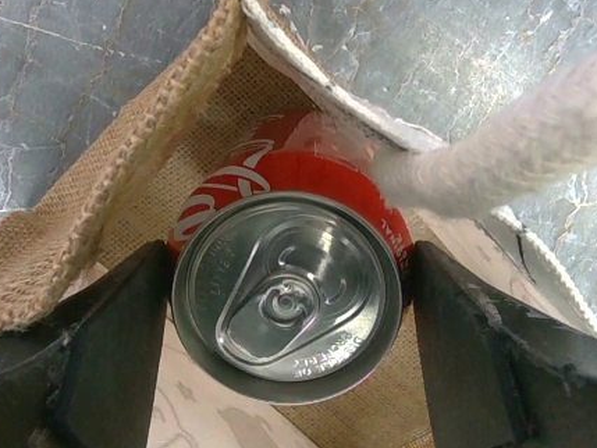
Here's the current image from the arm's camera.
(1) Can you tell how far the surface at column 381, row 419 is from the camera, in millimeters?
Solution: 279 mm
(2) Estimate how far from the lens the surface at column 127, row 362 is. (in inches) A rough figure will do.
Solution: 4 in
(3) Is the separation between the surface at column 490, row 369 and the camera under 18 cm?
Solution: Yep
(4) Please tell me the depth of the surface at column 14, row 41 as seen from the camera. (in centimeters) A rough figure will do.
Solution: 21 cm
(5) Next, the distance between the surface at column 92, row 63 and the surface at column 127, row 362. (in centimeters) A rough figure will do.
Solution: 15 cm
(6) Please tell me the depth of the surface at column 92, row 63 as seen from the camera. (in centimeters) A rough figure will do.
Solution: 22 cm
